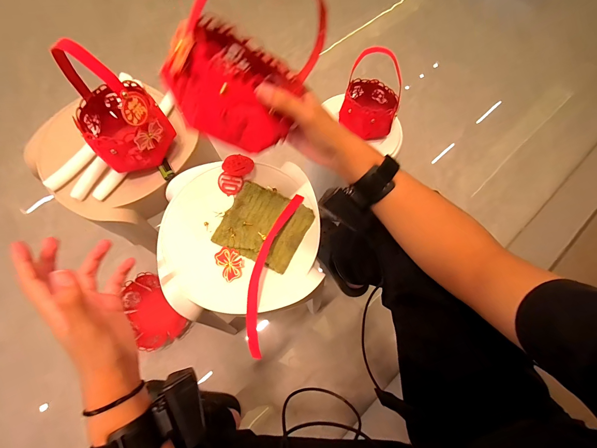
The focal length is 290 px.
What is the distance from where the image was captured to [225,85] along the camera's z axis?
265mm

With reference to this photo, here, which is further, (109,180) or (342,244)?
(342,244)

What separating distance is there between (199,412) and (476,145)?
1.182 m

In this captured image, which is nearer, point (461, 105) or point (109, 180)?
point (109, 180)

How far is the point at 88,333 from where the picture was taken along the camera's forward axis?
0.248 meters

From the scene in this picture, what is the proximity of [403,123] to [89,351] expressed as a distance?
1.191 metres

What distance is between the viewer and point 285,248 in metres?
0.442

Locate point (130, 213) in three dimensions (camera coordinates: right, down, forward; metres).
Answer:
(-0.277, -0.017, 0.473)

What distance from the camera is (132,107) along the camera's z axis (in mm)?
372

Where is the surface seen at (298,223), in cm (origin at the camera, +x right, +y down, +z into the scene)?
(0.0, -0.1, 45.3)

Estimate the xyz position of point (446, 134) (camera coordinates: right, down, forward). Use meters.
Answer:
(0.560, -0.339, 1.088)

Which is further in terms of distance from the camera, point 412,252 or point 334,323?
point 334,323

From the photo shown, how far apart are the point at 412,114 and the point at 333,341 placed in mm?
893

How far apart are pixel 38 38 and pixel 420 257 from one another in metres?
1.661

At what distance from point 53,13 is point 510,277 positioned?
5.962 ft

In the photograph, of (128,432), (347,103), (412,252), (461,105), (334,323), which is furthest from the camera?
(461,105)

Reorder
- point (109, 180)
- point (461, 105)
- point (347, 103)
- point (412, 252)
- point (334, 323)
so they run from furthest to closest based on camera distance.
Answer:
1. point (461, 105)
2. point (334, 323)
3. point (347, 103)
4. point (109, 180)
5. point (412, 252)

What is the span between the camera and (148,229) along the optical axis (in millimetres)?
519

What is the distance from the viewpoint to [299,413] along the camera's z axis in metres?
0.752

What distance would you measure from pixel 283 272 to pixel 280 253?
29 mm

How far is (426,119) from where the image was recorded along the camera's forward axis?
1.109 metres

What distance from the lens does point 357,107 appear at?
0.608 m

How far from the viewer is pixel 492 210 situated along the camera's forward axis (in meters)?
1.032
